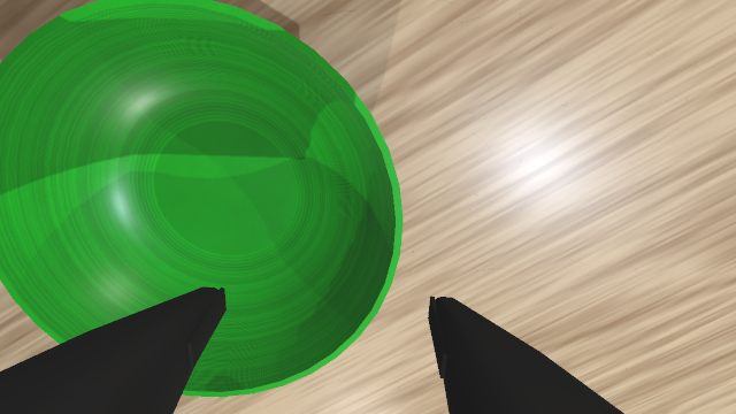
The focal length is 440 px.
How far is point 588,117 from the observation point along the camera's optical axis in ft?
0.710

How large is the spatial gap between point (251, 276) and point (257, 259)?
0.010 metres

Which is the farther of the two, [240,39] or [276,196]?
[276,196]

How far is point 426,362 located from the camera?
26.6cm

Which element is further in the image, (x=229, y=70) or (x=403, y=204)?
(x=403, y=204)

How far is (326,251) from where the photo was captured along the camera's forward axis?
223 mm

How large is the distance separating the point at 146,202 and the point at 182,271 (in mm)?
40

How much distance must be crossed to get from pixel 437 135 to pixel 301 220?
3.22 inches

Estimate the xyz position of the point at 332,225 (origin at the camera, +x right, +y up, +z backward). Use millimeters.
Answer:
(-18, -10, -220)

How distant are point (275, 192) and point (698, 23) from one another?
0.216 metres

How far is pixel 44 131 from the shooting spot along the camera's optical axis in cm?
18.4

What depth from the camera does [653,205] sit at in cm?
23.3

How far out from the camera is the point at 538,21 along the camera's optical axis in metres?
0.201

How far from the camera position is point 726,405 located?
0.919 feet

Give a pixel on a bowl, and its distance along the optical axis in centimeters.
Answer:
[194, 185], 22.1 centimeters

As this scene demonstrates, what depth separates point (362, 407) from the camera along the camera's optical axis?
0.908ft

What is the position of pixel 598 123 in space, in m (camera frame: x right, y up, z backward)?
(0.115, 0.042, -0.218)

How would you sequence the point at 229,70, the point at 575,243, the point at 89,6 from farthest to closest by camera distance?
1. the point at 575,243
2. the point at 229,70
3. the point at 89,6
